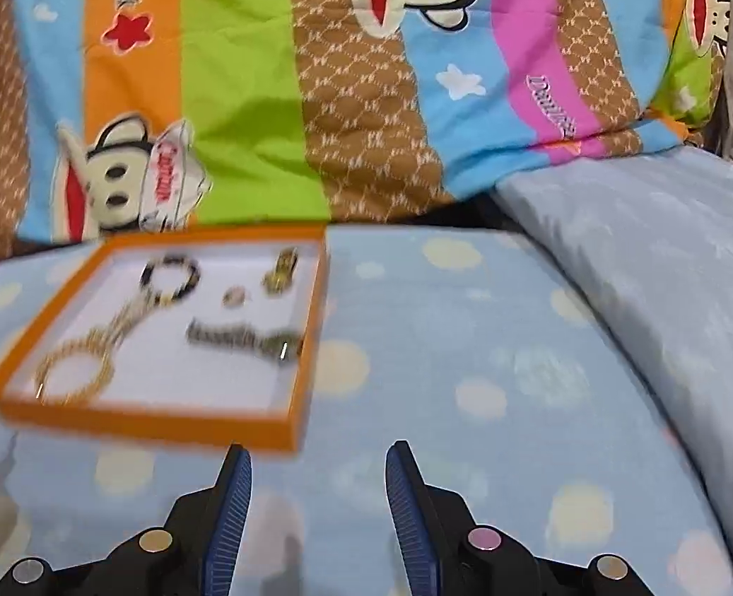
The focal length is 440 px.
Prompt: At which pixel can you see the striped cartoon-monkey quilt, and how far away, in m? Not visible? Then just say not visible.
Response: [316, 51], 0.49 meters

